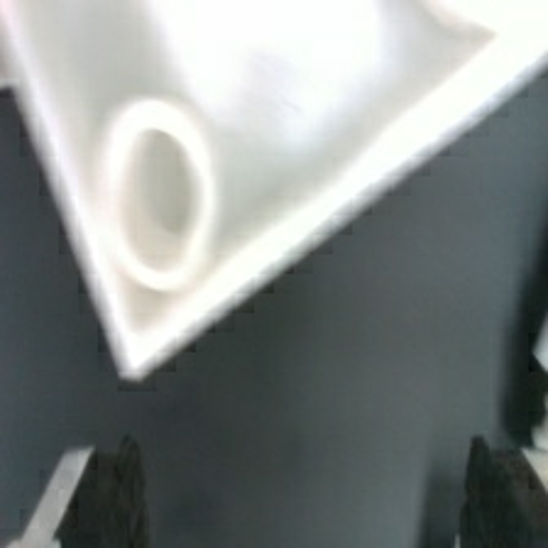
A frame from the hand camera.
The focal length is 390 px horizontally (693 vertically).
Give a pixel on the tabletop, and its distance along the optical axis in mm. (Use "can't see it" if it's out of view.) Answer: <343, 343>, 161 millimetres
